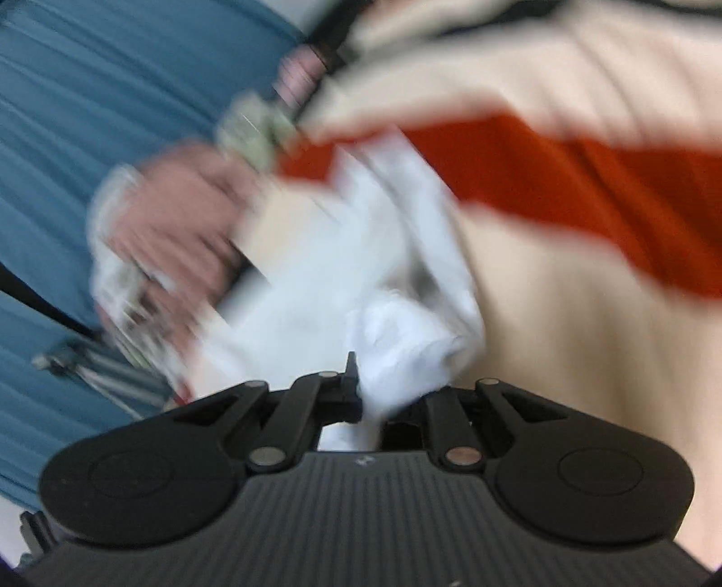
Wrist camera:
the spot at pixel (457, 209) camera depth = 0.204 meters
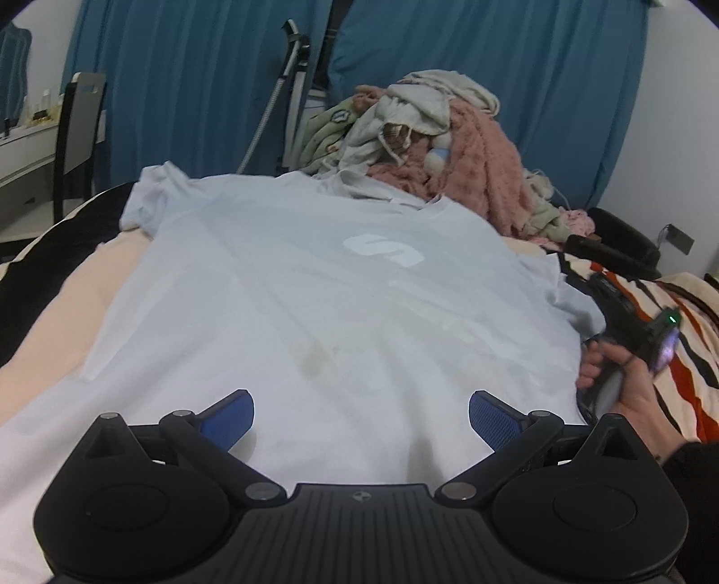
the spot at pixel (322, 449) camera depth = 0.200 meters
